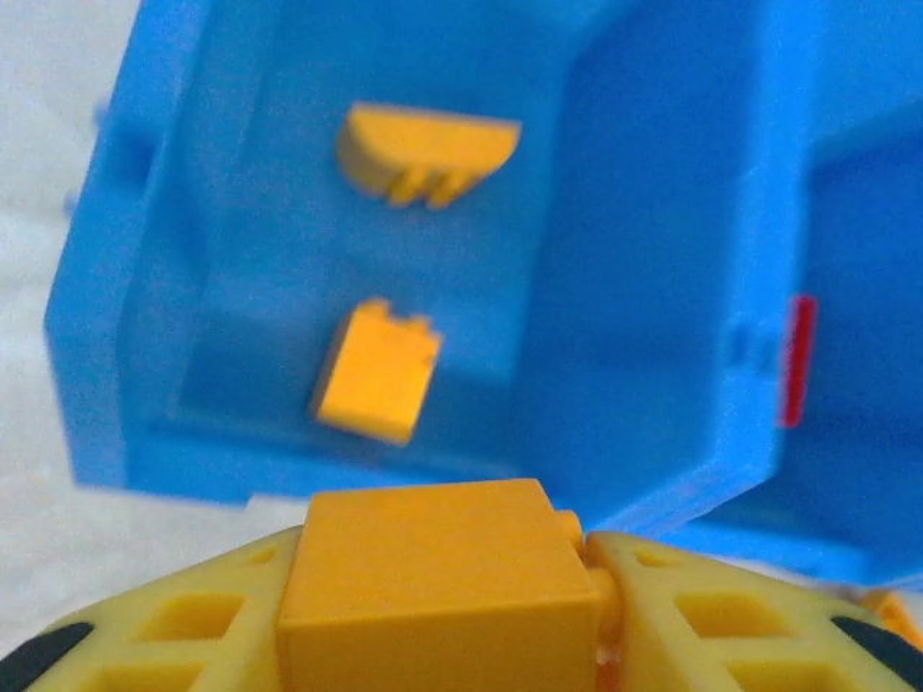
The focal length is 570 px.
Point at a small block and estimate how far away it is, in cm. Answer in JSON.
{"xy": [378, 372], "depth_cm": 18.7}
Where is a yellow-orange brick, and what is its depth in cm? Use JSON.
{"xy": [434, 578], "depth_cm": 7.3}
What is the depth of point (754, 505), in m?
0.279
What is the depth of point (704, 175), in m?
0.163
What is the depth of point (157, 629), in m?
0.065
